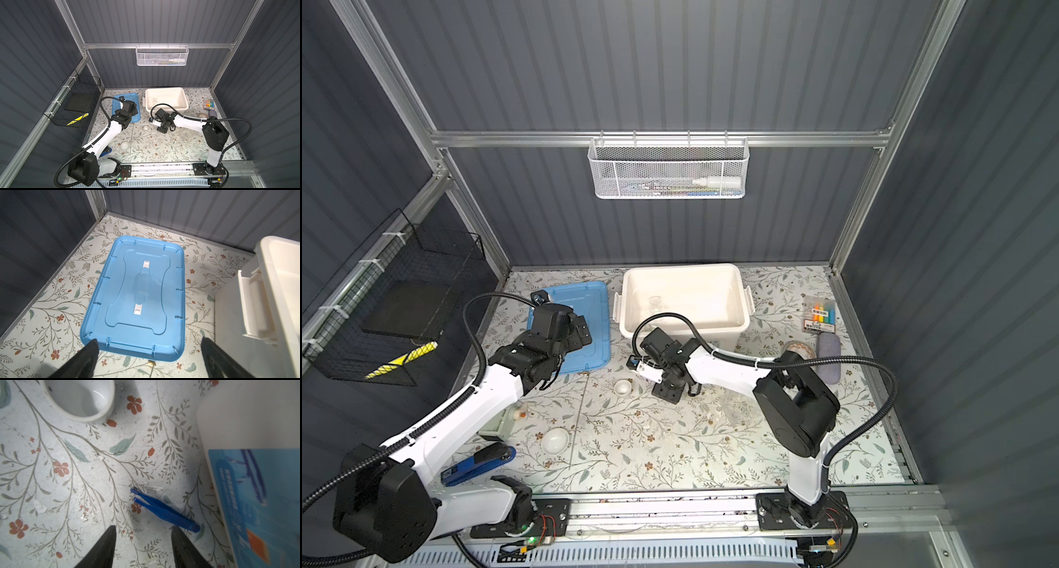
- What forward advance puts the fingertips level with the thin brass-tipped rod at (152, 363)? Use cm.
- The thin brass-tipped rod at (152, 363): 7.3 centimeters.
- if the hand moves 41 centimeters straight ahead, does it still fall short of the blue lid at (138, 295)
Write 1 for yes and 0 for no.
- 0
- From the wrist camera's point of view, how high or low is the thin brass-tipped rod at (152, 363) relative to the gripper's aim? Use cm.
- Nudge it 16.2 centimeters down.
- Lateral shift needed to align the end effector with the thin brass-tipped rod at (152, 363)? Use cm.
- Roughly 0.6 centimeters right for the thin brass-tipped rod at (152, 363).
